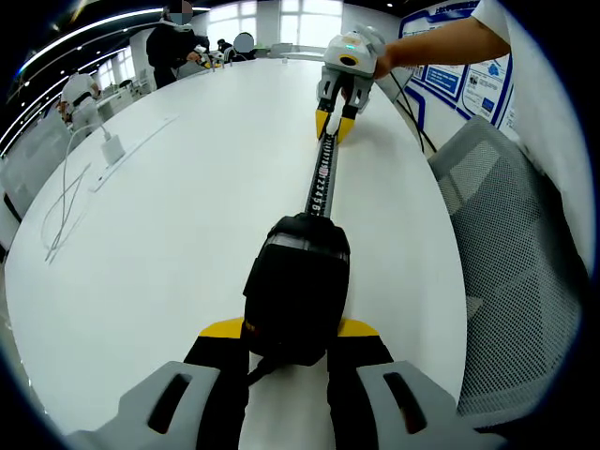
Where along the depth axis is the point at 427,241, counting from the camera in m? Estimated at 0.195 metres.
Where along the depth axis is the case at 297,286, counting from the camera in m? Estimated at 0.076 metres.
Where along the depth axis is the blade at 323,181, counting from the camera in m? Estimated at 0.226 metres.
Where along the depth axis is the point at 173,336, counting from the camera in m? Estimated at 0.124 metres.
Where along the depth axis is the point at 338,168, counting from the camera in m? Estimated at 0.261 metres.
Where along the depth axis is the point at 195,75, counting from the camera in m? Estimated at 0.847 metres.
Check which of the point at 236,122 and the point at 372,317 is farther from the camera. The point at 236,122 is more distant.
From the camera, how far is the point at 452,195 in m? It's roughly 0.262 metres from the lens.
